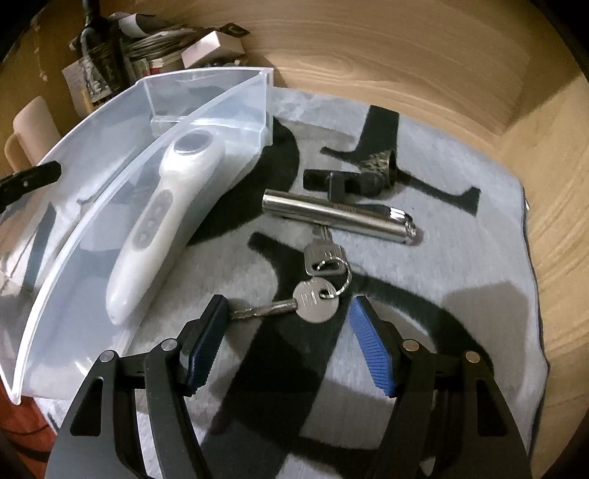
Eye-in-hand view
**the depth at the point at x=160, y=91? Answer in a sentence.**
The point at x=160, y=91 sits about 17.9 cm away.

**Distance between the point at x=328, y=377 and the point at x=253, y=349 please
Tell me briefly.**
4.2 cm or so.

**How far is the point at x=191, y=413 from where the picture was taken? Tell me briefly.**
8.6 cm, roughly.

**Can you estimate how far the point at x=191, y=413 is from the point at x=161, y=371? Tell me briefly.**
approx 5.6 cm

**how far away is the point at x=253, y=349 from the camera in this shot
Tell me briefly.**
Around 10.8 cm.

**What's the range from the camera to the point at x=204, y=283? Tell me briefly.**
Around 12.8 cm.

